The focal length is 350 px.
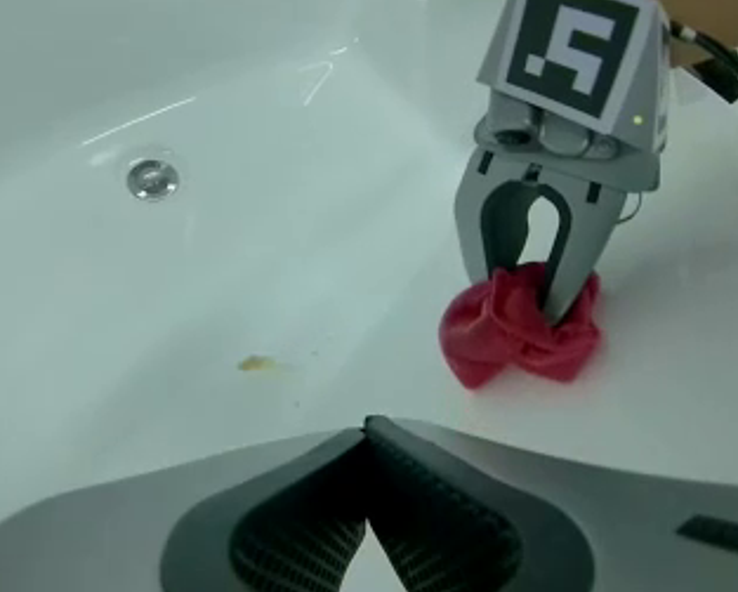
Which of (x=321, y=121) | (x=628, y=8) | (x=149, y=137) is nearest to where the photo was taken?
(x=628, y=8)

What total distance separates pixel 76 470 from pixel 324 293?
1.085 ft

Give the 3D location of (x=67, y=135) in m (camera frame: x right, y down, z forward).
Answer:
(-0.388, -0.195, 0.344)

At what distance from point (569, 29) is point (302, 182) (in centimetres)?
42.0

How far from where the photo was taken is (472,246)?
218 millimetres

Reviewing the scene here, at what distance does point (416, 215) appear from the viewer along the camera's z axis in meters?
0.544

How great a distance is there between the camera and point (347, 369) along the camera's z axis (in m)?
0.406

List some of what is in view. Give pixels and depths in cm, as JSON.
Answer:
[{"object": "round drain", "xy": [152, 178], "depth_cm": 40.6}]

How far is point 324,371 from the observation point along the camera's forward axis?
1.305ft

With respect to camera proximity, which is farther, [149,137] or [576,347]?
[149,137]

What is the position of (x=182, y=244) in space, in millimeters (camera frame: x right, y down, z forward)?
(-225, -59, 398)

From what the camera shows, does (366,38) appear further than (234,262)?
Yes

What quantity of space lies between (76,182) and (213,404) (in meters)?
0.323

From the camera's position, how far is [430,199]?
22.44 inches

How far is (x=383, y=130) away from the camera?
0.600 m

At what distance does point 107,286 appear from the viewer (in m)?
0.346

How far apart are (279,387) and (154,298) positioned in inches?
6.76

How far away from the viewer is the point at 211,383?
0.357 m
